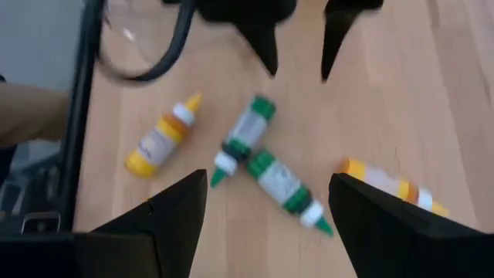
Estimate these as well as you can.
Output the position of the green nozzle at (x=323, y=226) minus the position of the fingertips, along camera axes x right, y up, z backward, in cm.
Answer: (7.1, -7.5, -15.4)
